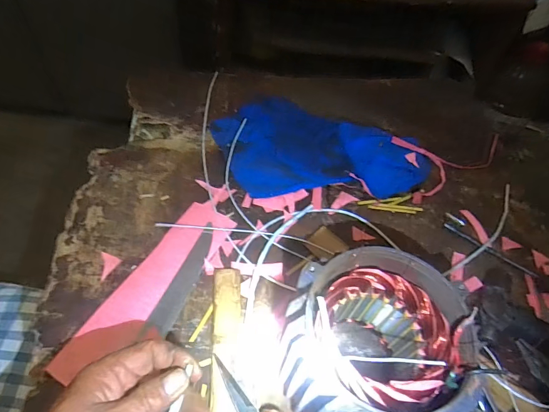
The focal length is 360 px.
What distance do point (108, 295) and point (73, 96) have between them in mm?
1271

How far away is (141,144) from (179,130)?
69mm

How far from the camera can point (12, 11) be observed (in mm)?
1218

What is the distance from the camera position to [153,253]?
486 millimetres

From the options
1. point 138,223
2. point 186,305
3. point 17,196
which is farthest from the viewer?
point 17,196

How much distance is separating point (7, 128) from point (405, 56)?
156.8 cm

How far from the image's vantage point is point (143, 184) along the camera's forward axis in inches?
21.76

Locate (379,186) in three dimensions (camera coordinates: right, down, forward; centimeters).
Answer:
(16.3, -3.0, 56.6)

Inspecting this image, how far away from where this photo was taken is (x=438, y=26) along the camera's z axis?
1.37 metres

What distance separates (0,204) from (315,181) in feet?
3.84

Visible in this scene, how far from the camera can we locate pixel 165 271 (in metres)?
0.47

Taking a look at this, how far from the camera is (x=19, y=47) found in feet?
4.27

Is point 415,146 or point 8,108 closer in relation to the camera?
point 415,146

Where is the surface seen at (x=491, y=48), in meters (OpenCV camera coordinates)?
(0.803, -0.582, 1.341)

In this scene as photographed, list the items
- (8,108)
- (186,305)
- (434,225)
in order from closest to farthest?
(186,305), (434,225), (8,108)

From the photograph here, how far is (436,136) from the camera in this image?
27.39 inches

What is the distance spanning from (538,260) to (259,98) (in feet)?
1.74

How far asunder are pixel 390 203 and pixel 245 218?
23.4 cm

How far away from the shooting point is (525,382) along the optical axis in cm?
42.8

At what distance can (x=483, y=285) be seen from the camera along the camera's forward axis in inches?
19.22

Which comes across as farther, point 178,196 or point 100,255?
point 178,196

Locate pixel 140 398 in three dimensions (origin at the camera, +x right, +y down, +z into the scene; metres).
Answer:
(-0.097, 0.139, 0.262)

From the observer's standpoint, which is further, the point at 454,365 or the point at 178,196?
the point at 178,196
